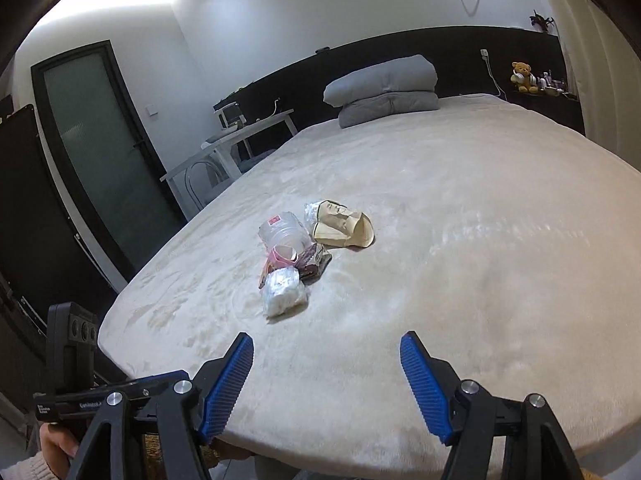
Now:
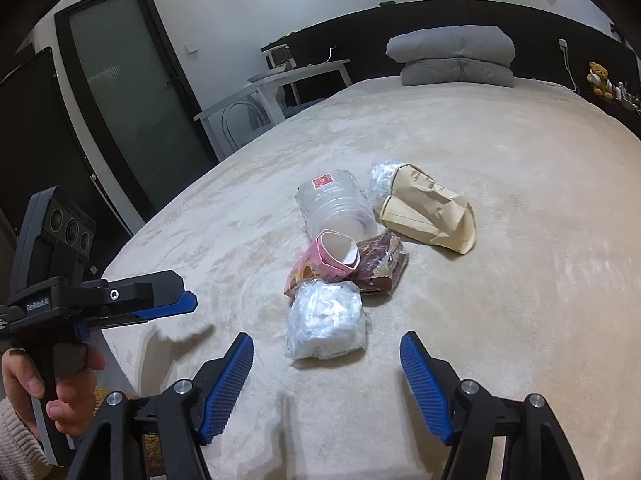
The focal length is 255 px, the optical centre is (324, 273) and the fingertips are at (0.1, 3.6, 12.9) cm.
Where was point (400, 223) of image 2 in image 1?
[324, 237]
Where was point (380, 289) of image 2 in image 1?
[312, 271]
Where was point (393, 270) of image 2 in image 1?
[319, 261]
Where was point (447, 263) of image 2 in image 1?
[354, 253]
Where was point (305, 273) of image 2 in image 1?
[269, 270]
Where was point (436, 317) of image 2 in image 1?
[345, 279]
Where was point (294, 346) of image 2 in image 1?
[267, 306]
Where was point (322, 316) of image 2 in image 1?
[279, 284]
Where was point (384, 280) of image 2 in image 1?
[313, 266]
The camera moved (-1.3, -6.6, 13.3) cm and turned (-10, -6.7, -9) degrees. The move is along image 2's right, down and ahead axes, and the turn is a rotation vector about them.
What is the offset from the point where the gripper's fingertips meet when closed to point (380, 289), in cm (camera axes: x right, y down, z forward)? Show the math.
In image 1: (312, 271)
Lens distortion: small
With the camera's turn undone = (312, 271) rotated by (10, 6.7, 9) degrees = (346, 227)
Shift in y = 227 - 289 = -62 px
Pixels from centre = 227 - 273 = -46 px
Depth = (focal length · move down - pixels from centre · move ahead) / shift = (255 · (-6.6) - (-46) · 13.3) / (-62) = (-1683 - (-611.8)) / (-62) = -1071.2 / (-62) = 17.3 cm
Right of the camera = (x - centre x) · depth / focal length = (380 - 324) · 17.3 / 255 = 3.8 cm
Down from the camera = (y - centre y) · depth / focal length = (289 - 273) · 17.3 / 255 = 1.1 cm
Offset = (right, down, depth) - fingertips = (3.8, 1.1, 17.3) - (0.1, 3.6, 12.9) = (3.7, -2.5, 4.4) cm
Is that point where the fingertips would close? no
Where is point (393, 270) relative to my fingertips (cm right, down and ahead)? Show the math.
In image 1: (319, 261)
Lens distortion: small
With the camera's turn undone = (319, 261) rotated by (10, 6.7, 9) degrees = (355, 217)
Shift in y = 217 - 270 = -53 px
Pixels from centre = 217 - 273 = -56 px
Depth = (focal length · move down - pixels from centre · move ahead) / shift = (255 · (-6.6) - (-56) · 13.3) / (-53) = (-1683 - (-744.8)) / (-53) = -938.2 / (-53) = 17.7 cm
Right of the camera = (x - centre x) · depth / focal length = (393 - 324) · 17.7 / 255 = 4.8 cm
Down from the camera = (y - centre y) · depth / focal length = (270 - 273) · 17.7 / 255 = -0.2 cm
Offset = (right, down, depth) - fingertips = (4.8, -0.2, 17.7) - (0.1, 3.6, 12.9) = (4.7, -3.8, 4.8) cm
Is that point where the fingertips would close? no
